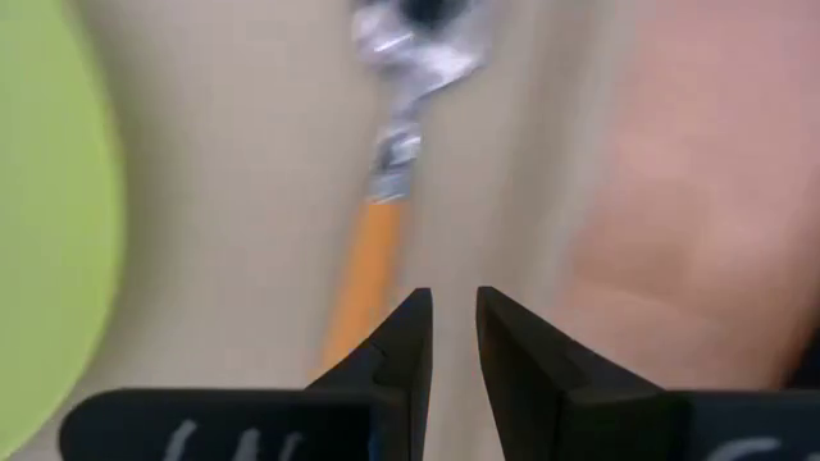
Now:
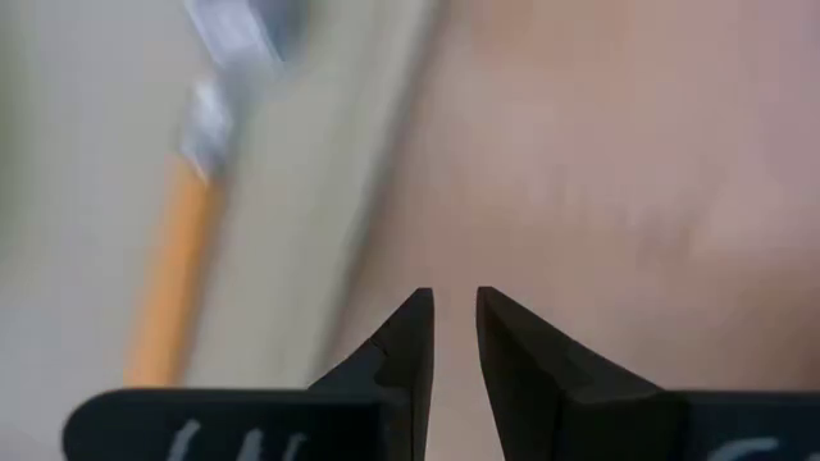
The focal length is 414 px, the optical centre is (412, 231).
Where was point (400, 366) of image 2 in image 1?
on the gripper
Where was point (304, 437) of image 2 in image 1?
on the gripper
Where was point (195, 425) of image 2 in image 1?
on the gripper
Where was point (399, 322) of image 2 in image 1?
on the gripper
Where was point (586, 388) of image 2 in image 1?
on the gripper
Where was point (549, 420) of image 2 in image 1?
on the gripper
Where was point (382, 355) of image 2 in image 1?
on the gripper
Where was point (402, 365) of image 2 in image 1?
on the gripper
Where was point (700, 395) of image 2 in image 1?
on the gripper
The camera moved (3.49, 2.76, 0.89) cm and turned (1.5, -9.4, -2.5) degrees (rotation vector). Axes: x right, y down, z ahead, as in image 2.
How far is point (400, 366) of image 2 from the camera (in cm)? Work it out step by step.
Same point in image 1: it moves with the camera, so can't triangulate
Depth by eye ≈ 6.3 cm
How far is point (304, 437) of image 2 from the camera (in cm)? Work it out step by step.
Same point in image 1: it moves with the camera, so can't triangulate
Depth by eye ≈ 3.5 cm
